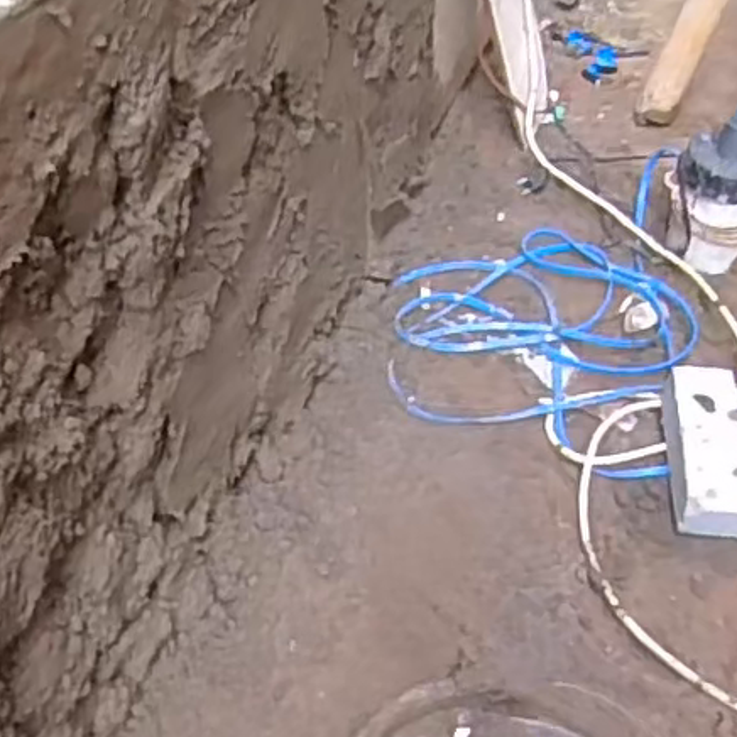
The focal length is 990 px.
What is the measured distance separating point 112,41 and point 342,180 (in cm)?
53.7

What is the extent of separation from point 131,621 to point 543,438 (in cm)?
52.8

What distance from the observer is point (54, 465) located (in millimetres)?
741

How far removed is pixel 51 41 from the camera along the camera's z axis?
60.9 cm

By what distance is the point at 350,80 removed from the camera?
1.144 m

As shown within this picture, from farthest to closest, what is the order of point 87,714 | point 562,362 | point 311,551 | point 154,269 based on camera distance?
point 562,362
point 311,551
point 87,714
point 154,269

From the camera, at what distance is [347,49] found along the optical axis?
111.6 cm

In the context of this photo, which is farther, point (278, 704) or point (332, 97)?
point (332, 97)

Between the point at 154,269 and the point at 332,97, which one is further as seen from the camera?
the point at 332,97

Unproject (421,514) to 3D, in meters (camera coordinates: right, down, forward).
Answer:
(0.062, 0.165, 1.110)

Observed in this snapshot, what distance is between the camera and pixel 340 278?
1.261m

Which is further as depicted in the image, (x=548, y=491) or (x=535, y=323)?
(x=535, y=323)

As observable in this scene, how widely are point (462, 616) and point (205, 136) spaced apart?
1.794 feet

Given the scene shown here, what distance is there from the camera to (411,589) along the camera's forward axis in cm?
104.1

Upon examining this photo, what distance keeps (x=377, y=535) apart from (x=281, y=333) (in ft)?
0.806

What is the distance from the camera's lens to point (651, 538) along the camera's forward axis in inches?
43.47

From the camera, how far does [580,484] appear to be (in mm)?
1129

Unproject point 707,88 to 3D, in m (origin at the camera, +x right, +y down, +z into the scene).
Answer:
(0.661, -0.543, 1.879)

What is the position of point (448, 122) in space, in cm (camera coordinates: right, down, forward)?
(13.9, -41.6, 166.8)

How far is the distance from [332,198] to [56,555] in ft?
1.786

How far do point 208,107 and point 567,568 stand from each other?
0.603m

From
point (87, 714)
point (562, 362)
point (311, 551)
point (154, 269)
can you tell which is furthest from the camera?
point (562, 362)

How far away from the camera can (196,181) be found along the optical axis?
0.850 m
